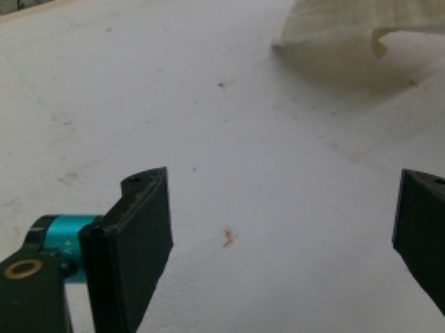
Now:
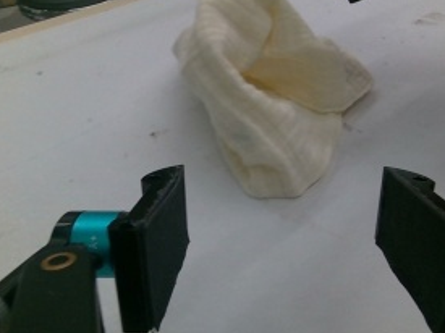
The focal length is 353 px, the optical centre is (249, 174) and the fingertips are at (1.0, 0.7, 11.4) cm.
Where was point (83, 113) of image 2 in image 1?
[153, 65]
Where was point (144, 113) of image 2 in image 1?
[213, 66]
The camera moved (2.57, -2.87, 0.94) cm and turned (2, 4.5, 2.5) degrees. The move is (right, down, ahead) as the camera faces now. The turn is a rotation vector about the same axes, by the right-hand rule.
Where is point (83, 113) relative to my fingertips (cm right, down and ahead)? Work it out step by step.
Same point in image 1: (153, 65)
Lens distortion: small
With the camera's turn undone = (153, 65) rotated by (-2, -4.5, -2.5) degrees = (119, 81)
Shift in x = 119 - 83 = 36 px
Pixels from centre = 119 - 249 = -130 px
Depth = (focal length · move right - pixels from centre · move ahead) / shift = (353 · 2.57 - (-130) · 0.94) / 36 = (907.21 - (-122.2)) / 36 = 1029.41 / 36 = 28.6 cm
Right of the camera ≈ -13.6 cm
Down from the camera ≈ -5.0 cm
Offset = (right, down, depth) - fingertips = (-13.6, -5.0, 28.6) - (1.0, 0.7, 11.4) = (-14.6, -5.7, 17.2) cm
Between the fingers? no
